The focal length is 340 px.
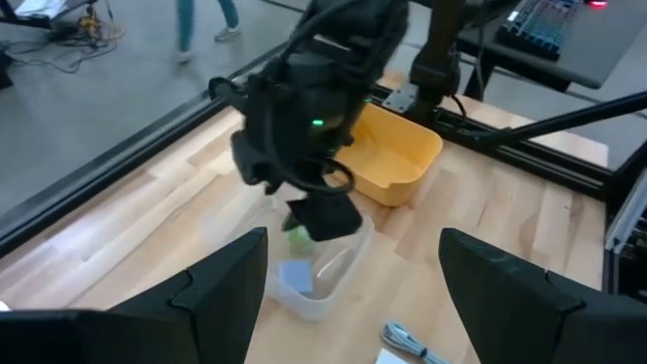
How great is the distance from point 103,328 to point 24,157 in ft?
7.83

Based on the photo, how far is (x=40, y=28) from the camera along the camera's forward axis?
2.61 metres

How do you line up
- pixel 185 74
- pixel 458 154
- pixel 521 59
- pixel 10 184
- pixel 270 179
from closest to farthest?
pixel 270 179 < pixel 458 154 < pixel 521 59 < pixel 10 184 < pixel 185 74

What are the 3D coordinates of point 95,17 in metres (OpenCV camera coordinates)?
(-1.929, -1.396, 2.820)

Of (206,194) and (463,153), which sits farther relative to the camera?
(463,153)

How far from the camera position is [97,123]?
79.70 inches

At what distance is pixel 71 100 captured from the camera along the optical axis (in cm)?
215.9

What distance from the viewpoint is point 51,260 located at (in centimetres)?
45.7

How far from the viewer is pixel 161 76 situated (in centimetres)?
239.5

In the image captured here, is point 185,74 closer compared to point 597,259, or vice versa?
point 597,259

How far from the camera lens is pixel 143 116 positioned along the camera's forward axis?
6.836 ft

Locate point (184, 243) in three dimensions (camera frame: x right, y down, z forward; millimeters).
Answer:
(-202, 89, 485)

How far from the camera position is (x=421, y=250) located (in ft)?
1.63

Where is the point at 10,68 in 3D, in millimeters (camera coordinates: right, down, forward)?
(-2205, -798, 2356)

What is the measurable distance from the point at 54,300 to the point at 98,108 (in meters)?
2.12

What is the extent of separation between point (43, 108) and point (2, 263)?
2.19 meters

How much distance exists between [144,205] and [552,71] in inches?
36.08

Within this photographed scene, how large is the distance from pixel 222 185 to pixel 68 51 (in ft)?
9.42

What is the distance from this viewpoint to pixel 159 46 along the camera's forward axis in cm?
269.3

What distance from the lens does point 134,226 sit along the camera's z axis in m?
0.50

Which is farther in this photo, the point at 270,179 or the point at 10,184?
the point at 10,184

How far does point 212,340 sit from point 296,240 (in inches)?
17.10

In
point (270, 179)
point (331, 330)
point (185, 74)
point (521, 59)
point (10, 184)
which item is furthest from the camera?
point (185, 74)
